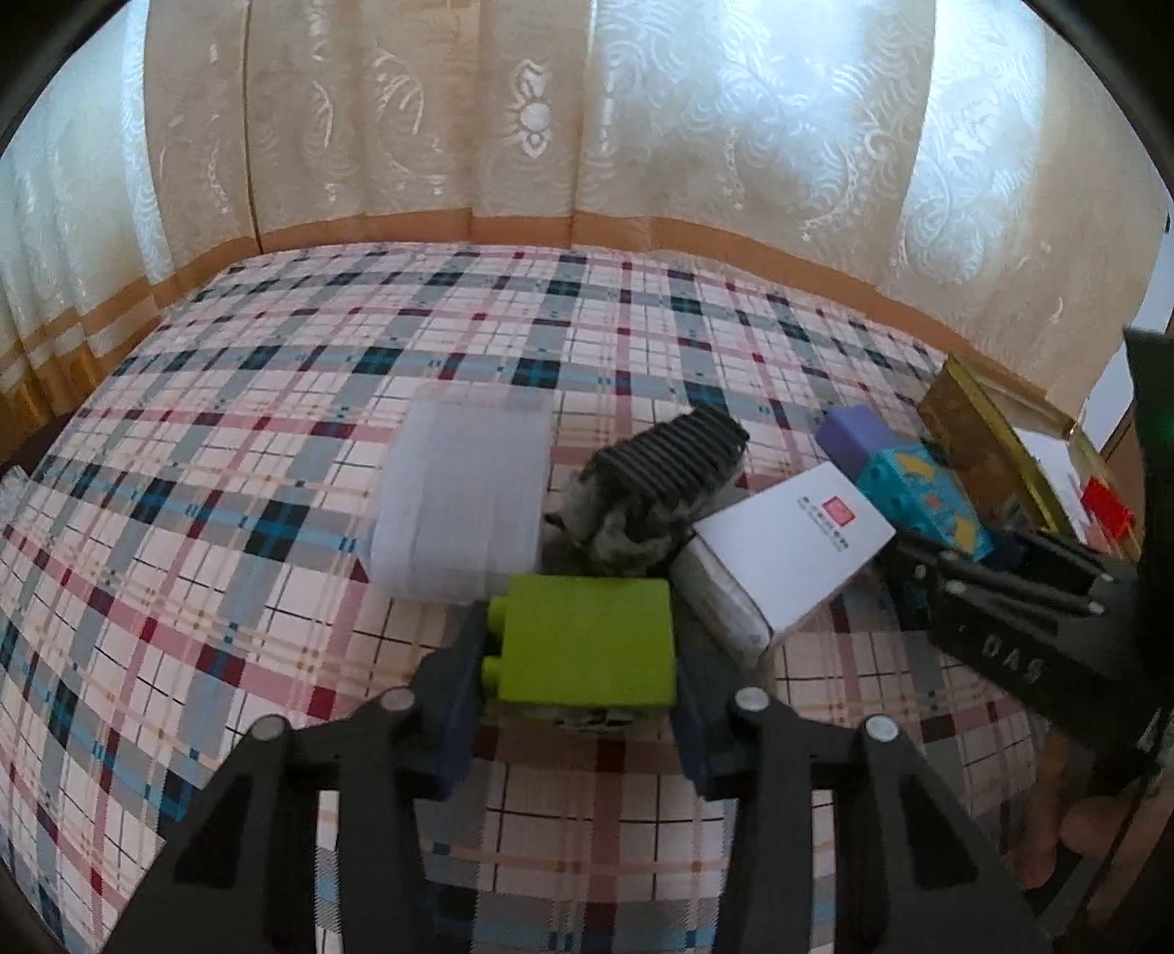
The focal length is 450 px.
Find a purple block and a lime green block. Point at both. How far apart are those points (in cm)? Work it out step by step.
Purple block: at (850, 435), depth ≈ 18.1 cm
Lime green block: at (580, 641), depth ≈ 9.5 cm
Difference in the image plane ≈ 14.2 cm
Depth difference = 18.1 - 9.5 = 8.6 cm
Straight-line distance = sqrt(difference in the image plane^2 + depth difference^2) = sqrt(14.2^2 + 8.6^2) = 16.6 cm
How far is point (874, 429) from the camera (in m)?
0.185
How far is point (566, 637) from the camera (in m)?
0.096
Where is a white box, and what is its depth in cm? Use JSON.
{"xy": [776, 555], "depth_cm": 12.2}
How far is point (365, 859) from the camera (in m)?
0.040
